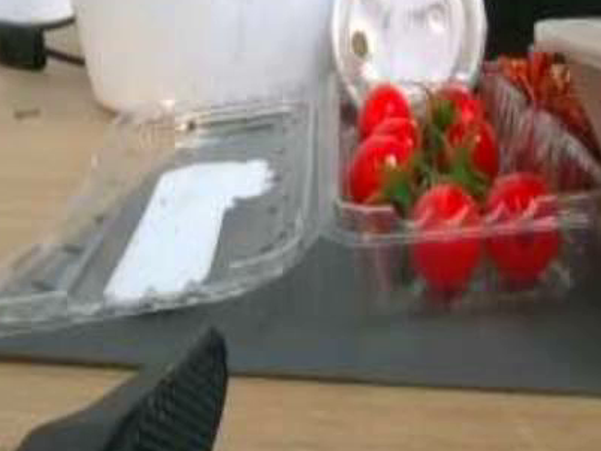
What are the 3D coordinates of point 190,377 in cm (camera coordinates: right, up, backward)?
(-1.4, -1.6, -10.6)

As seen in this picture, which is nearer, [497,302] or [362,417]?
[362,417]

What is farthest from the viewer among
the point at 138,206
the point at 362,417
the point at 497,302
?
the point at 138,206

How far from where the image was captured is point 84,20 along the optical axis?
1.605 ft

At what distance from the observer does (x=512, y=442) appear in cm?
18.0

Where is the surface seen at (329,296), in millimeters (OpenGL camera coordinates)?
(11, -18, -251)

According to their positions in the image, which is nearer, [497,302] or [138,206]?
[497,302]

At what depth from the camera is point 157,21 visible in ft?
1.49

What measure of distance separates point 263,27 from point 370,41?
63mm

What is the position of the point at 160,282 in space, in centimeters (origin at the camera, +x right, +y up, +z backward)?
(-4.6, -1.5, -26.6)

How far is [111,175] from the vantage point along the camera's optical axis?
0.37m

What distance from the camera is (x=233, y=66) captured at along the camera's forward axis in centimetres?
45.3

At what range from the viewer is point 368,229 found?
0.24 m

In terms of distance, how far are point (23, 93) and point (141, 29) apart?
142 millimetres

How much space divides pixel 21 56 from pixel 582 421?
1.786 feet

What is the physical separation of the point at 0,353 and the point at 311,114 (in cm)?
22.2

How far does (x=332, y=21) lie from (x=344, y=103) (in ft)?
0.12

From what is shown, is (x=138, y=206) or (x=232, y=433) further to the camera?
(x=138, y=206)

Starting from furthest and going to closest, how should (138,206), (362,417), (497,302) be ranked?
(138,206)
(497,302)
(362,417)

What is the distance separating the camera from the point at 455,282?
23.5 centimetres

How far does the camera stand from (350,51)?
16.93 inches

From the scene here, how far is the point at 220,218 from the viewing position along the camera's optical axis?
12.41 inches
